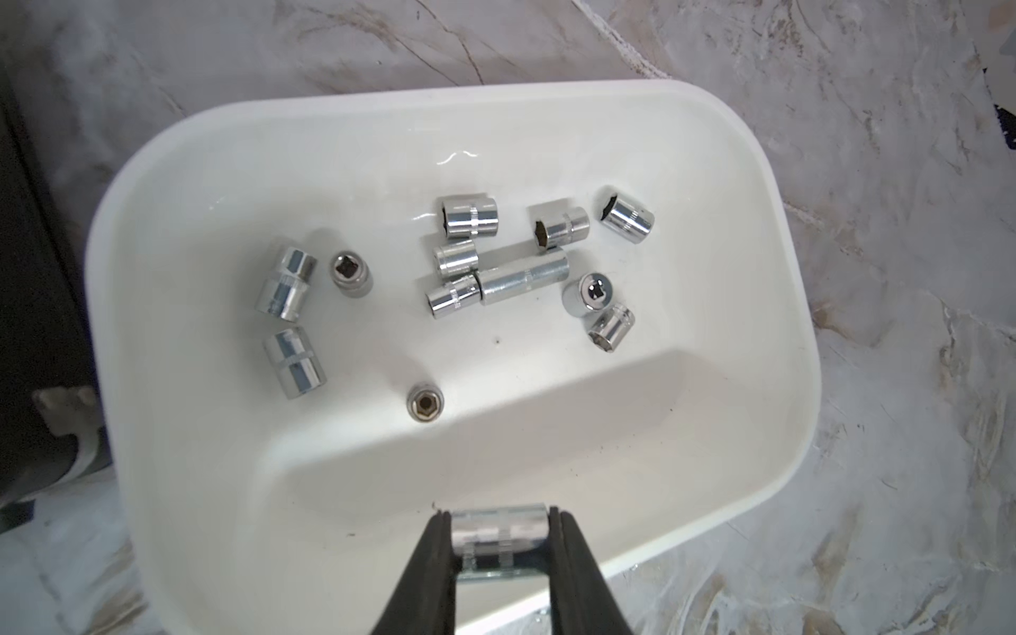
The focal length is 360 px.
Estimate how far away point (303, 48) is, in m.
0.17
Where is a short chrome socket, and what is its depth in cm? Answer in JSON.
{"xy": [498, 531], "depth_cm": 8.4}
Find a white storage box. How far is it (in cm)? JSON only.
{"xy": [791, 308], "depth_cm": 14.9}
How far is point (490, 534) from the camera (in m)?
0.08
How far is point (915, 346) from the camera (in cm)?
25.7
